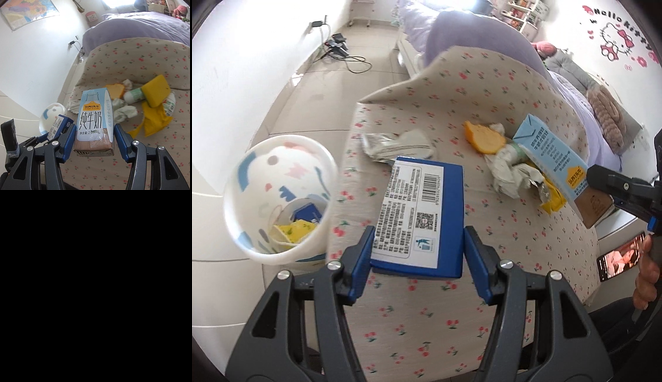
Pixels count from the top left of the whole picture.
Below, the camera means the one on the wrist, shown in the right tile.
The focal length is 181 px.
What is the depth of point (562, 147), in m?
0.118
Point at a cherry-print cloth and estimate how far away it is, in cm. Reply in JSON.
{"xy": [501, 229], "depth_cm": 22.4}
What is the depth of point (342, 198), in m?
0.185
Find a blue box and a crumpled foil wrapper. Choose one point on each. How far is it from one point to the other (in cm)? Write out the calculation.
Blue box: at (423, 214), depth: about 11.8 cm
Crumpled foil wrapper: at (397, 145), depth: about 22.2 cm
Difference in the image plane: about 7.5 cm
Depth difference = 22.2 - 11.8 = 10.4 cm
Total distance = sqrt(difference in the image plane^2 + depth difference^2) = sqrt(7.5^2 + 10.4^2) = 12.8 cm
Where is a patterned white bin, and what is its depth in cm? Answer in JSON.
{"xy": [277, 200], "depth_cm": 28.7}
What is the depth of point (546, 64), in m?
1.361
